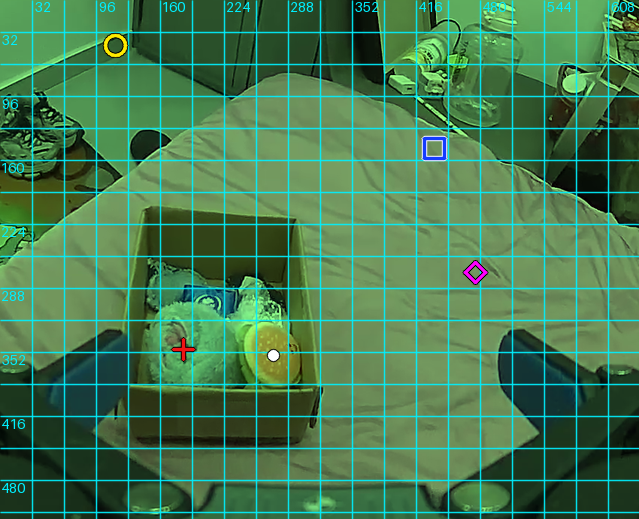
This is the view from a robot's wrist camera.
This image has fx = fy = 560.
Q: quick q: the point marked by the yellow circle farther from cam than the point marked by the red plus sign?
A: yes
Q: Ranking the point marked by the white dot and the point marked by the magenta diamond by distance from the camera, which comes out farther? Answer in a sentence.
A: I'd go with the point marked by the magenta diamond.
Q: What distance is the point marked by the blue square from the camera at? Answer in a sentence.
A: The camera is 83.2 cm from the point marked by the blue square.
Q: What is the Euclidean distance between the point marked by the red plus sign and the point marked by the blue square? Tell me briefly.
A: approx 53.8 cm
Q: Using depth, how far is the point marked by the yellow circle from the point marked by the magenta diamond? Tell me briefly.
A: Approximately 156.1 cm.
